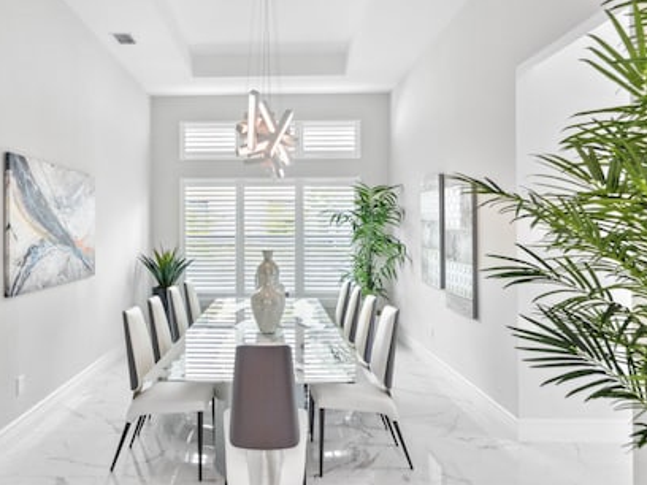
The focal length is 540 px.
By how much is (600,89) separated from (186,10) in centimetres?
349

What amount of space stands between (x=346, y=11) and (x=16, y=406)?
4312 mm

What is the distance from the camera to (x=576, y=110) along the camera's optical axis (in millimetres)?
3669

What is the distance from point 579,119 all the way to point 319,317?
224cm

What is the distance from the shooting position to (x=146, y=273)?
21.7 feet

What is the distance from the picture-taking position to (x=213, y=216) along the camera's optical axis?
6967mm

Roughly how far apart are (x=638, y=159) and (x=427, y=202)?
4268mm

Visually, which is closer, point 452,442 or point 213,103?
point 452,442

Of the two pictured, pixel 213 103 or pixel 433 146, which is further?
pixel 213 103

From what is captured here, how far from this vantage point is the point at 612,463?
3.35m

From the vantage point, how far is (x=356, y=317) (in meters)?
4.19

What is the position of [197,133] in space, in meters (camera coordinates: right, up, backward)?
(-1.68, 1.44, -6.96)

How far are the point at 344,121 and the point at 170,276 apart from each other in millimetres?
2995

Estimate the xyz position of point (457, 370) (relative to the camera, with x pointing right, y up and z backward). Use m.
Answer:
(1.11, -1.08, -4.75)

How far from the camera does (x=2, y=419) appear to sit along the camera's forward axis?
3086 millimetres

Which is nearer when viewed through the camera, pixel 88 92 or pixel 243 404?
pixel 243 404

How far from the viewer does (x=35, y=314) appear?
3.53 m

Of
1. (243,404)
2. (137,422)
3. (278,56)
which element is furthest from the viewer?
(278,56)

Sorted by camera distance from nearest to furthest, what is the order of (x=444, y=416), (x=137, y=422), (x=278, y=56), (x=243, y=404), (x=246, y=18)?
(x=243, y=404) → (x=137, y=422) → (x=444, y=416) → (x=246, y=18) → (x=278, y=56)

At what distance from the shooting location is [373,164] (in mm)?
7105

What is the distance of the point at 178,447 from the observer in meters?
3.27

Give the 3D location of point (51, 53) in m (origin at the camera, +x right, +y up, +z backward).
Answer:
(-2.01, 1.40, -3.74)

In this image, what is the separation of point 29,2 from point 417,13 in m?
2.99
